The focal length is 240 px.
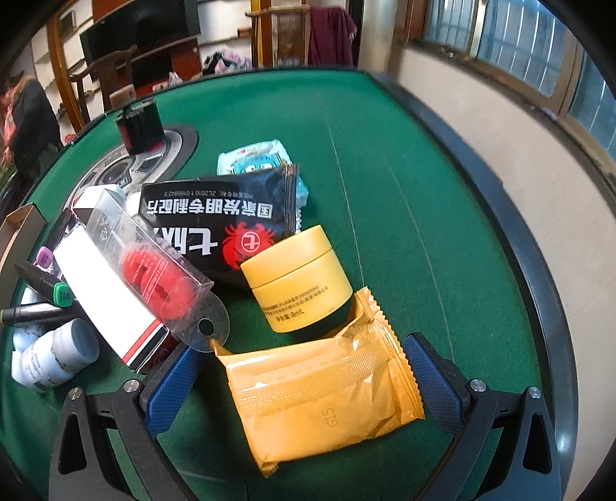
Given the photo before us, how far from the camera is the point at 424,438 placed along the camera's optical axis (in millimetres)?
92

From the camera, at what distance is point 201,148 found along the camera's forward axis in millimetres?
223

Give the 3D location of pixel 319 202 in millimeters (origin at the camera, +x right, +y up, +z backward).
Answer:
(12, 48, -175)

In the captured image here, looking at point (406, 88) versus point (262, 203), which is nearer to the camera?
point (262, 203)

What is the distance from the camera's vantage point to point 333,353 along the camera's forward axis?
0.094 m

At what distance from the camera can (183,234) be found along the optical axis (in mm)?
114

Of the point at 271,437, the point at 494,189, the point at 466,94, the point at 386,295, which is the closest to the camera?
the point at 271,437

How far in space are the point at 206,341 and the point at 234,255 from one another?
46 millimetres

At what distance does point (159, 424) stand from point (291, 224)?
11.5cm

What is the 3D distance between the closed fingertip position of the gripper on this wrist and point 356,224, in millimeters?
83

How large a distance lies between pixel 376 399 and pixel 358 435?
18 mm

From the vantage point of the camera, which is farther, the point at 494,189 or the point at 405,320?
the point at 494,189

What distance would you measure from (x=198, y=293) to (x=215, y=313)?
13 millimetres

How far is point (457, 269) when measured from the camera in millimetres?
146

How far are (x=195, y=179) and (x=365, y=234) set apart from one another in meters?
0.115

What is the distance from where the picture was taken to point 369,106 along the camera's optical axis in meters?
0.293

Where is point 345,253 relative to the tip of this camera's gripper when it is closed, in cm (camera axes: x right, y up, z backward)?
(2.5, 4.5, -2.2)

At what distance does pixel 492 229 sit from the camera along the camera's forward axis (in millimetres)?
169

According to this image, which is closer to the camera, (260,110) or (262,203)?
(262,203)

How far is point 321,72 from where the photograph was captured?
1.354ft

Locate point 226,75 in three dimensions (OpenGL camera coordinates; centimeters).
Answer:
(-19.0, 46.9, -41.9)

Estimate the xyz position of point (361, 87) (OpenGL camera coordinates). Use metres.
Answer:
(0.111, 0.347, -0.354)

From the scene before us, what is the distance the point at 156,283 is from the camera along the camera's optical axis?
0.325 ft

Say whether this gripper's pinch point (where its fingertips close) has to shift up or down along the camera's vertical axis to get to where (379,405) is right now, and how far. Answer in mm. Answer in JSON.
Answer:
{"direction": "down", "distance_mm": 24}

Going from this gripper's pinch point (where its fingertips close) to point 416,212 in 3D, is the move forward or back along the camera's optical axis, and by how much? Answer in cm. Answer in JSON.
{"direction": "forward", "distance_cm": 4.4}

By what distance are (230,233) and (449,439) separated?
0.562 ft

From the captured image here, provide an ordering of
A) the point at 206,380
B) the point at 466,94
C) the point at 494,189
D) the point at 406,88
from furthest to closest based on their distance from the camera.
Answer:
the point at 406,88
the point at 466,94
the point at 494,189
the point at 206,380
